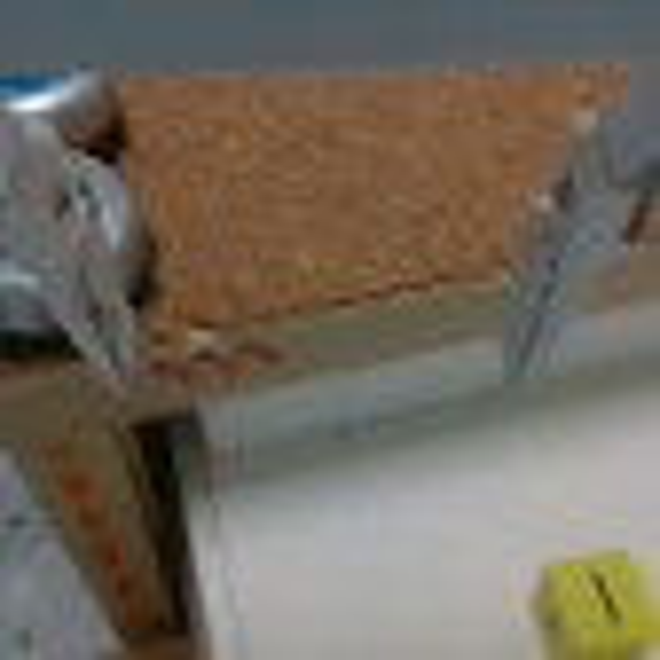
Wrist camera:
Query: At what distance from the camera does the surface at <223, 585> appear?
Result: That's 35.3 cm.
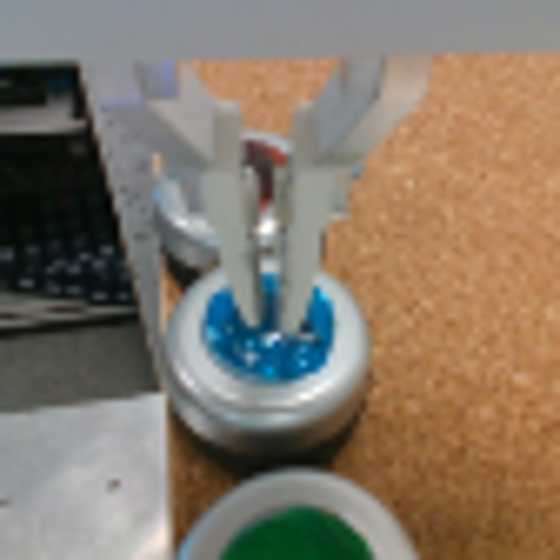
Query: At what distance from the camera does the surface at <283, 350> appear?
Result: That's 21.4 cm.
